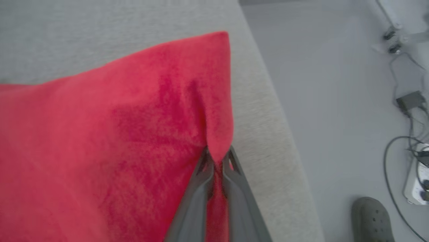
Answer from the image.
the surface at 62,63 camera distance - 17.3 cm
camera-to-surface at 118,46 distance - 18.5 cm
camera range to the surface at 130,40 - 18.4 cm
straight-line distance the surface at 130,40 to the surface at 62,63 - 7.7 cm
